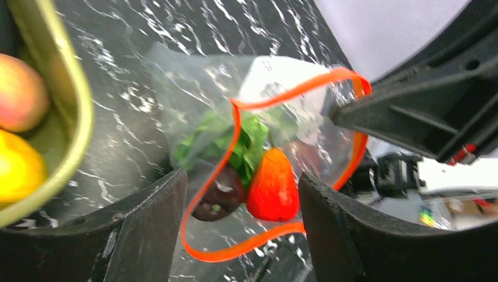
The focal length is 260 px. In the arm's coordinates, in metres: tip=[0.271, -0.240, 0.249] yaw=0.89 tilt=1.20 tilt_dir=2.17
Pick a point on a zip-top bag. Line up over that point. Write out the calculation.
Zip-top bag: at (176, 88)
Spot straight below the gripper: (139, 190)
Offset right in the picture ≈ 0.040 m
Offset up in the picture ≈ 0.157 m
Picture right, in the arm's axes = (cos(yaw), sin(yaw)) = (cos(0.89), sin(0.89)) = (0.629, 0.777)
Picture up, in the arm's axes = (-sin(yaw), cos(yaw)) = (-0.777, 0.629)
Move = offset right × picture right + offset up × picture up = 0.040 × (0.629, 0.777) + 0.157 × (-0.777, 0.629) = (-0.097, 0.130) m
Target = tip + move = (0.271, -0.240) + (-0.097, 0.130) = (0.174, -0.110) m
Length of the move = √((-0.097)² + 0.130²) = 0.162 m
Lined up before the move (within 0.02 m)? 0.162 ≥ 0.02, so no
